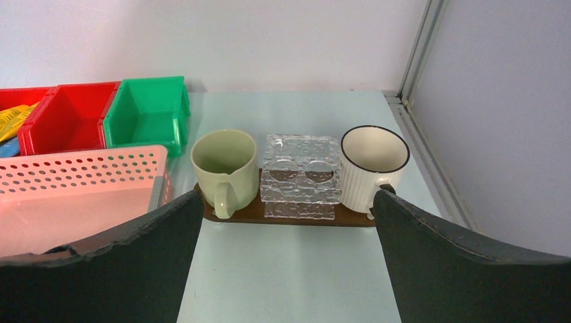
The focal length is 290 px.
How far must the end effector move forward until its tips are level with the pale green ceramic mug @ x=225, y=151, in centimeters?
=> 20 centimeters
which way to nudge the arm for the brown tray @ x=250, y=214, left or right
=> left
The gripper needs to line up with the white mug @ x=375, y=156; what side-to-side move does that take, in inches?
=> 5 inches to the right
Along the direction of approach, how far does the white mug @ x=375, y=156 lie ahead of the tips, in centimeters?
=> 19 centimeters
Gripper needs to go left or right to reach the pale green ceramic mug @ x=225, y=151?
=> left
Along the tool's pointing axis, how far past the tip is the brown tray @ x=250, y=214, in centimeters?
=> 12 centimeters
